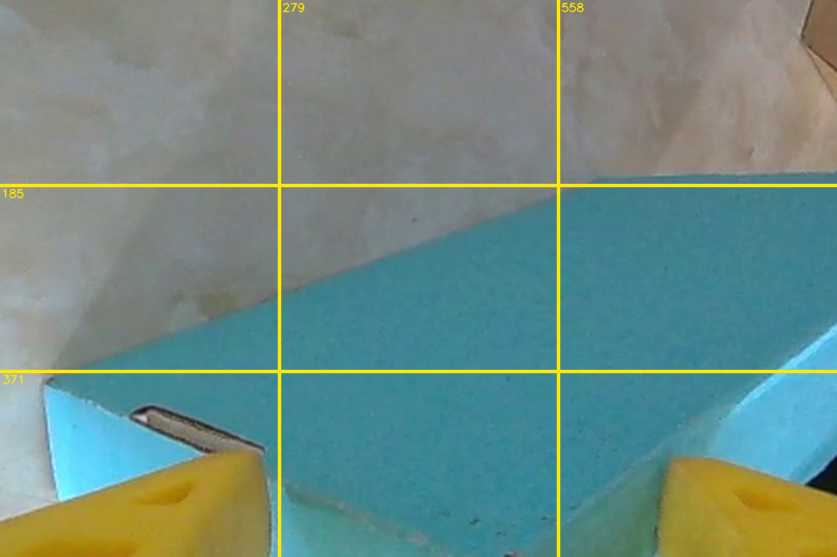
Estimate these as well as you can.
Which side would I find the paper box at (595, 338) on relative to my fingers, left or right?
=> Right
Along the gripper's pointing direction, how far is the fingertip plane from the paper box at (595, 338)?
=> Around 4.4 centimeters
